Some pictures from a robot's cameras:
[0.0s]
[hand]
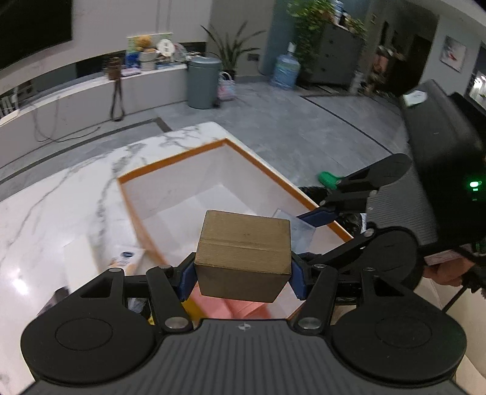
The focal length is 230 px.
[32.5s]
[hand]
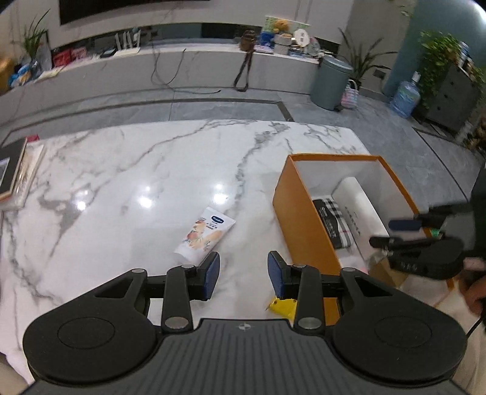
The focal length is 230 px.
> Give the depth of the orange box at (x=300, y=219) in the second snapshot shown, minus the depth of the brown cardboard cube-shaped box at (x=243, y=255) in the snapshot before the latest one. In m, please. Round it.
0.19 m.
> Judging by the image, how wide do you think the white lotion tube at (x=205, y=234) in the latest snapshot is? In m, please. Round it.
~0.05 m.
